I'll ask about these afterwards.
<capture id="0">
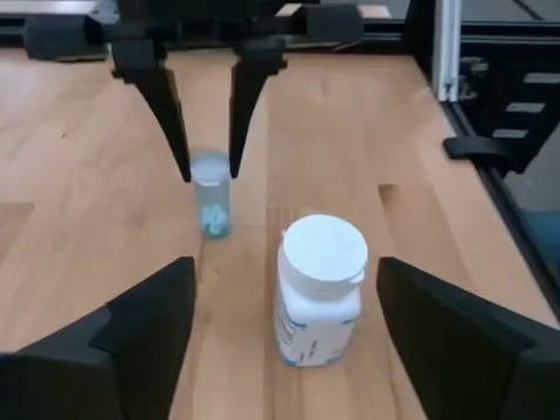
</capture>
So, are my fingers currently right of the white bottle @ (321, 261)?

no

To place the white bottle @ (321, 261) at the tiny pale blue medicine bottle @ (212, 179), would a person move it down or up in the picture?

up

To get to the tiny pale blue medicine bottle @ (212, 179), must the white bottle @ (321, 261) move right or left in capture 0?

left

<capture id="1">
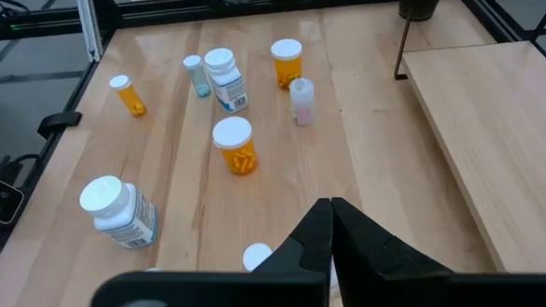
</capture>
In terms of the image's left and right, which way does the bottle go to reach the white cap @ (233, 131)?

right

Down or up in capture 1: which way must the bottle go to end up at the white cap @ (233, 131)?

up

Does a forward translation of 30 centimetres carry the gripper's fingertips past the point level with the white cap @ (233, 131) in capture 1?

yes

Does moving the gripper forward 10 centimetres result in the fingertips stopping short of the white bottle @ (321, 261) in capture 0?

no

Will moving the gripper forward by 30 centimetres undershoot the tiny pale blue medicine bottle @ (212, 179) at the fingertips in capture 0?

no

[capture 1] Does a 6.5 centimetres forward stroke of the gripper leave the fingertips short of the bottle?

yes

